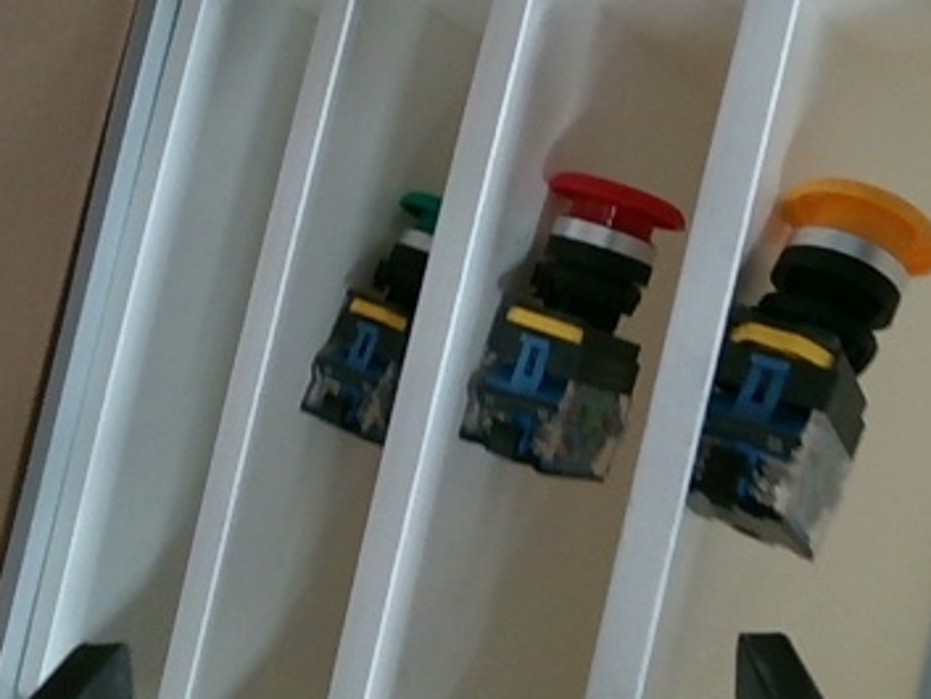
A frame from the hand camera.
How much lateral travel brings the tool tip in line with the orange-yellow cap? Maybe 8.8 centimetres right.
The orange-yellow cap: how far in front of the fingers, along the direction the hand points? Estimated 6.4 centimetres.
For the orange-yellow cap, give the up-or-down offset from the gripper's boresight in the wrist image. Shift 7.1 centimetres up to line up.
